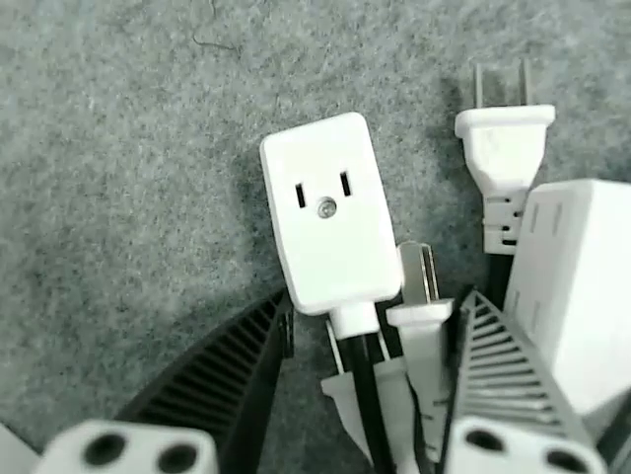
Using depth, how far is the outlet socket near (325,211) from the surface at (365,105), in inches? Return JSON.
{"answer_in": 1.5}
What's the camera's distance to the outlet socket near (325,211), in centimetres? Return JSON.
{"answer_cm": 10.2}
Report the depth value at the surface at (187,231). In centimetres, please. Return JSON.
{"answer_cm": 12.8}
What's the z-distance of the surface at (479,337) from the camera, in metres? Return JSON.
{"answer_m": 0.096}
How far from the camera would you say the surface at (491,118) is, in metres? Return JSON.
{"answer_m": 0.105}
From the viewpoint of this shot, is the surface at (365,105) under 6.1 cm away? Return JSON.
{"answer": false}
